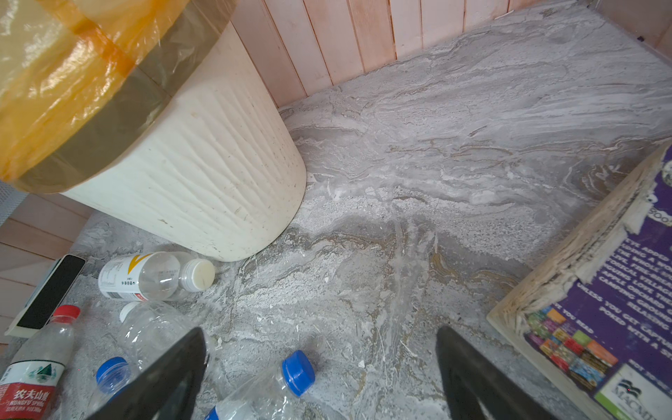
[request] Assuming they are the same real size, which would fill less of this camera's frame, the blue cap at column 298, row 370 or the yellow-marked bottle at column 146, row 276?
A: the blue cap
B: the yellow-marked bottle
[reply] B
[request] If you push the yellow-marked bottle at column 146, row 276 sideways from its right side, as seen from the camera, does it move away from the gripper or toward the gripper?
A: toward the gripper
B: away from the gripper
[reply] B
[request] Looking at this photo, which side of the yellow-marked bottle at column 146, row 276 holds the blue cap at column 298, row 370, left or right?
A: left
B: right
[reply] B
